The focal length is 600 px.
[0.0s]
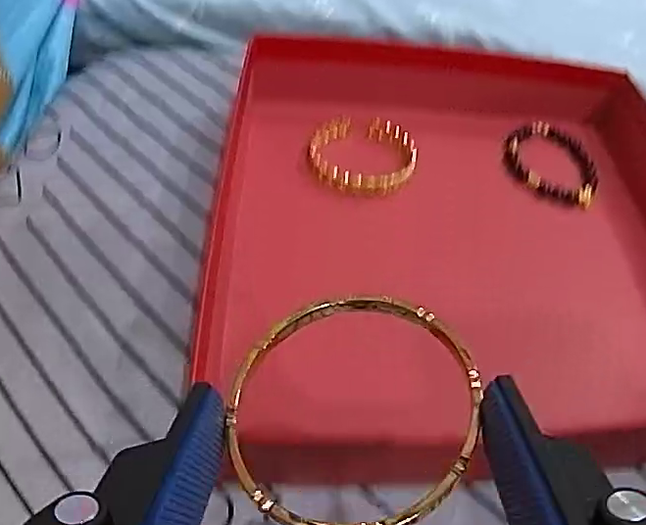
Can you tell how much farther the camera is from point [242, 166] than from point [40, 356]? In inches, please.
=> About 2.9 inches.
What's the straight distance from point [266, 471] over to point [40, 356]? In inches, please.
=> About 4.5 inches.
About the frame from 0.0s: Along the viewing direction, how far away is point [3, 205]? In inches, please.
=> About 11.5 inches.
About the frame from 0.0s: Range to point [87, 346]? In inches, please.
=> About 9.6 inches.
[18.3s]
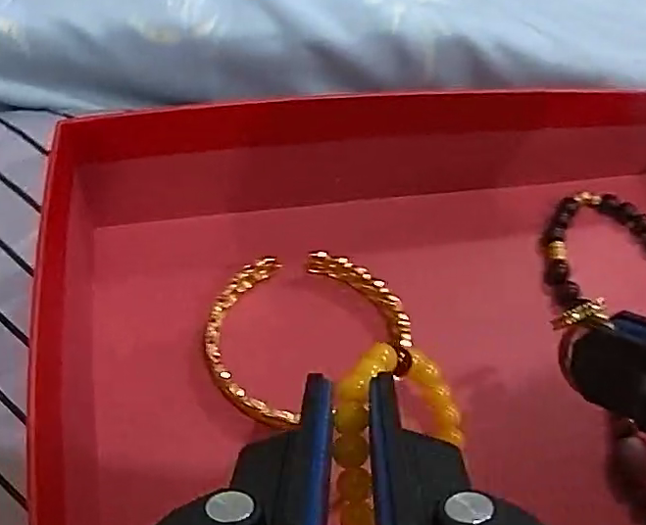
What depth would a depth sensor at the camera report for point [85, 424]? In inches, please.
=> About 5.8 inches.
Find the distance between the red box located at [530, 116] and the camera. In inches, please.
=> About 7.4 inches.
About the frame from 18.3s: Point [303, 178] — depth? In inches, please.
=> About 7.6 inches.
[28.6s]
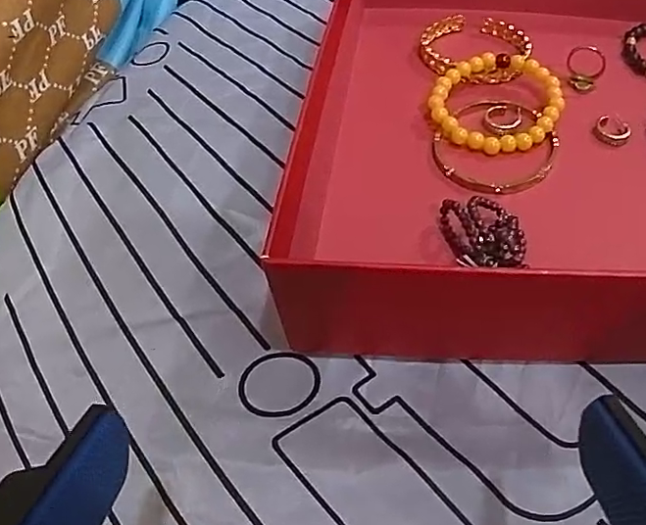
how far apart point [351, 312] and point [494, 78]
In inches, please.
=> About 6.6 inches.
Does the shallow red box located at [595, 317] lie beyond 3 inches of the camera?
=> Yes.
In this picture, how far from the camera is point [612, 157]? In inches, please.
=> About 9.5 inches.
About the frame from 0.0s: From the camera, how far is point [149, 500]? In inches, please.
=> About 3.3 inches.
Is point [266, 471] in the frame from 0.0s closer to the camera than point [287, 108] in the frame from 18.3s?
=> No.
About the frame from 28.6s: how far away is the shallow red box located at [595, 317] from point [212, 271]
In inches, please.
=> About 5.4 inches.
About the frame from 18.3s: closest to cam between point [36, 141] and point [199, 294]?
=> Point [199, 294].
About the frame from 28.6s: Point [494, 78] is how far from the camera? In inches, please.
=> About 11.0 inches.
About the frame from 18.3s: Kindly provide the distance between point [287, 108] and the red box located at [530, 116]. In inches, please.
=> About 3.2 inches.
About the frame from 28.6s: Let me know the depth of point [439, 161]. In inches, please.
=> About 9.7 inches.
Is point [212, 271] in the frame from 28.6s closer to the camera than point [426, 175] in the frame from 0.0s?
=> Yes.
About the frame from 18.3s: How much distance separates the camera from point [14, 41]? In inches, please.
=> About 8.0 inches.
